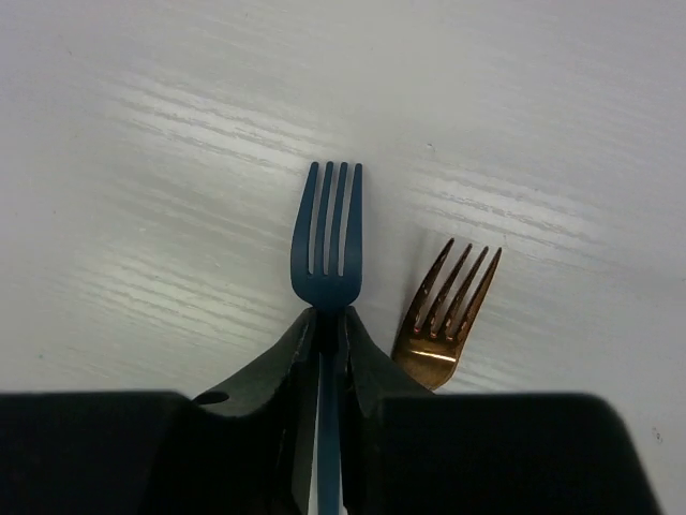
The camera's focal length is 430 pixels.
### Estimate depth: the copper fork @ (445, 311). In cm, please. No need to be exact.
15 centimeters.

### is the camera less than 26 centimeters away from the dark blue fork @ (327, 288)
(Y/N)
Y.

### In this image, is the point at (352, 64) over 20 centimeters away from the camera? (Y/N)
N.

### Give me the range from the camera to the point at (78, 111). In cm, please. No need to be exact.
14 centimeters.

